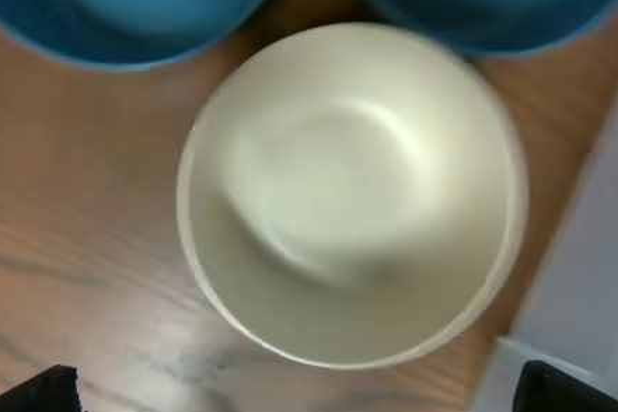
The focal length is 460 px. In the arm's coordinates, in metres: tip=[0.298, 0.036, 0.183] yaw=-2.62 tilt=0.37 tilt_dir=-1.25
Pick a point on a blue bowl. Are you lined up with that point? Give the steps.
Blue bowl: pixel (108, 21)
Where the gripper would land: (261, 251)
Gap right in the image ≈ -0.092 m
Gap up in the image ≈ 0.136 m
Image right, in the arm's axes = (cos(yaw), sin(yaw)) = (cos(-2.62), sin(-2.62)) = (-0.867, -0.498)
Image up, in the arm's axes = (-sin(yaw), cos(yaw)) = (0.498, -0.867)
Move = gap right · image right + gap up · image up = -0.092 · (-0.867, -0.498) + 0.136 · (0.498, -0.867) = (0.147, -0.072) m
New position = tip + move = (0.298, 0.036) + (0.147, -0.072) = (0.445, -0.036) m
Distance to move = √(0.147² + (-0.072)²) = 0.164 m
Lined up (within 0.02 m)? 0.164 ≥ 0.02, so no
